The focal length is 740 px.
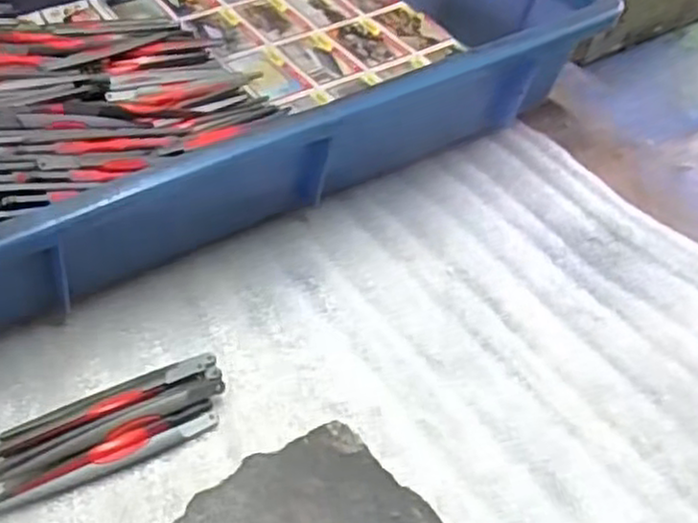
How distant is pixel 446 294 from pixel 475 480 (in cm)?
10.1

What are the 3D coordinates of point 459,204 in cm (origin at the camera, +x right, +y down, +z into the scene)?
(6.0, -3.3, 44.9)

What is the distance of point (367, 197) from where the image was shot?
44.4cm

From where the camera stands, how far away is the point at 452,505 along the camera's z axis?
327 millimetres

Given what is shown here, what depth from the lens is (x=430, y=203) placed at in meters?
0.444

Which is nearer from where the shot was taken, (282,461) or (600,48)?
(282,461)

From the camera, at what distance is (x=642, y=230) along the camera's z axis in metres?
0.468

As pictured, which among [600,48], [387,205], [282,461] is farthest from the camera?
[600,48]

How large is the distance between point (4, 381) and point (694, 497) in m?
0.307

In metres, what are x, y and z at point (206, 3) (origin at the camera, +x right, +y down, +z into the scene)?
(-0.110, -0.198, 0.553)

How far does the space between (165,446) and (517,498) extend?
0.151m

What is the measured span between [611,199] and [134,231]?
0.293m

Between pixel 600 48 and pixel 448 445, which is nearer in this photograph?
pixel 448 445

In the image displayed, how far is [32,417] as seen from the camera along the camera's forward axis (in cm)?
30.9

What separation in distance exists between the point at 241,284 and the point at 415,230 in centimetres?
10.5

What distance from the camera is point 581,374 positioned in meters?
0.387

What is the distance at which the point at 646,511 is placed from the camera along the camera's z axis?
344 mm

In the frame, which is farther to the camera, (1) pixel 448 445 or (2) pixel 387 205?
(2) pixel 387 205

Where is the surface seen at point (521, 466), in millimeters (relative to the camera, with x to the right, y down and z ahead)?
(71, 90, 346)

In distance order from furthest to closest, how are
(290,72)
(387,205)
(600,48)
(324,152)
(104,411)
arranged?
(600,48) > (290,72) > (387,205) > (324,152) > (104,411)

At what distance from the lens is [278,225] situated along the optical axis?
1.377ft

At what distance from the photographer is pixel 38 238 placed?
286 mm

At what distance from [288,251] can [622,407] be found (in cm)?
17.5
